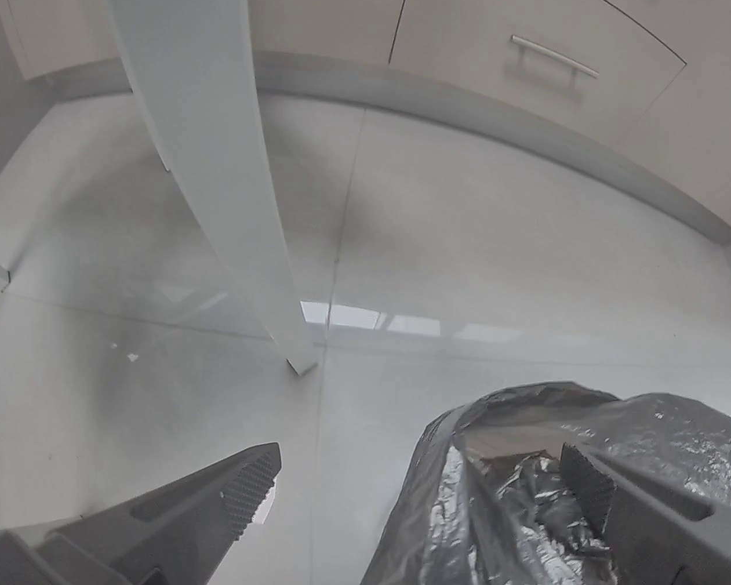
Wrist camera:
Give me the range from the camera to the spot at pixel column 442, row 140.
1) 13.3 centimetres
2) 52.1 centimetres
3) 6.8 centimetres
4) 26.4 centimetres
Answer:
2
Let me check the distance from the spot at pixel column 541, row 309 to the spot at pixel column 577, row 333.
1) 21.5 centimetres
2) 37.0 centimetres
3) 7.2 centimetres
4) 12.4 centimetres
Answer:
3
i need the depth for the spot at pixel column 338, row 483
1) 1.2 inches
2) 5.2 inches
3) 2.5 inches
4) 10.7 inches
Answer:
4
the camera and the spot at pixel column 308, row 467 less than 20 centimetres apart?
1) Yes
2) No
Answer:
2
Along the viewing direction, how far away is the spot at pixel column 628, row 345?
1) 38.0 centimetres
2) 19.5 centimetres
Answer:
1
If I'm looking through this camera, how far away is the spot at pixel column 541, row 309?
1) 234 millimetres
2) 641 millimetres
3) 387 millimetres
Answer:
3
